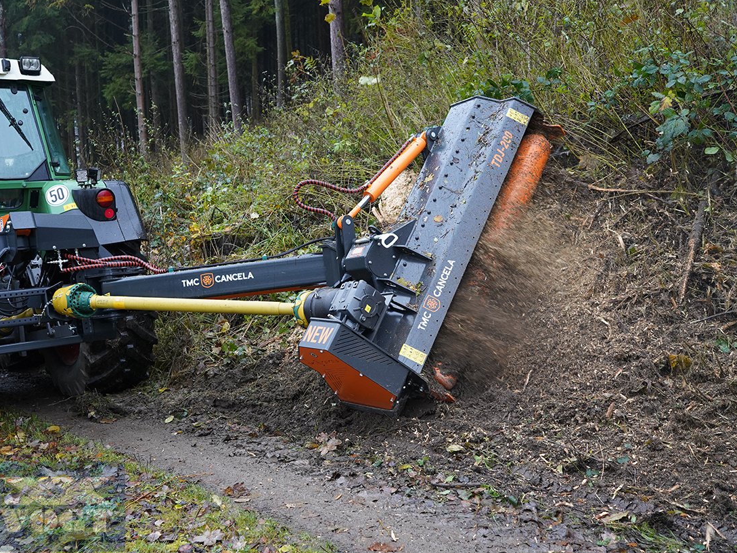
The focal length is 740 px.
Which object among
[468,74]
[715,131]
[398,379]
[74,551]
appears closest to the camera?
[74,551]

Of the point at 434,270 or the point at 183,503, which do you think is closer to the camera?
the point at 183,503

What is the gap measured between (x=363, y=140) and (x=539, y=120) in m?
2.64

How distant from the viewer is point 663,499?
10.5 ft

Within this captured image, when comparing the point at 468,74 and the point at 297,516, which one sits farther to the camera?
the point at 468,74

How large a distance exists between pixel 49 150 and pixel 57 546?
3787mm

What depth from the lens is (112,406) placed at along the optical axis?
18.0ft

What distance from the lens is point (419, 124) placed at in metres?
6.84

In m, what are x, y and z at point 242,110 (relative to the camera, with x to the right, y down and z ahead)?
(-4.09, -5.39, 24.02)

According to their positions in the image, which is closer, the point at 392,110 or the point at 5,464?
the point at 5,464

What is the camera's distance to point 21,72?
5896 mm

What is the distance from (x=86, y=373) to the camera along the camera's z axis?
18.4ft

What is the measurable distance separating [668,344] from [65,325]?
391 centimetres

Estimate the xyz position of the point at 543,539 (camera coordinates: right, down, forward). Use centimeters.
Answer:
(72, 109, 304)

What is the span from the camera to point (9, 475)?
408cm

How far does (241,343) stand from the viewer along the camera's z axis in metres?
6.22

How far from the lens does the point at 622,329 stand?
14.1 ft

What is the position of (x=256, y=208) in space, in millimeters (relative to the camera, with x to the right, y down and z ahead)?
(-1126, -685, 7403)

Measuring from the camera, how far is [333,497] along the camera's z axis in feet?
11.8

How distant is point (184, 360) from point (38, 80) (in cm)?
255

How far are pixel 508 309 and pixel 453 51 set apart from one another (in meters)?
3.84

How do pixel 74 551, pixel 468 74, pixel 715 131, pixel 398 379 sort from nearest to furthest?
pixel 74 551, pixel 398 379, pixel 715 131, pixel 468 74

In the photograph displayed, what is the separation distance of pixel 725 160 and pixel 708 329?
4.66 ft
